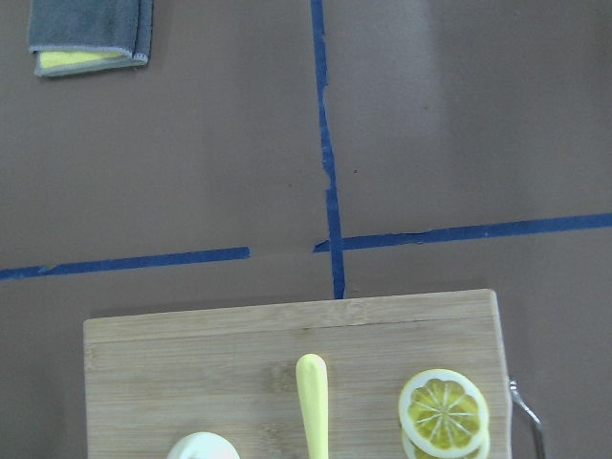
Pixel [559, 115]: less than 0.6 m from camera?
yes
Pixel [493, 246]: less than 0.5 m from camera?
yes
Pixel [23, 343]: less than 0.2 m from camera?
no
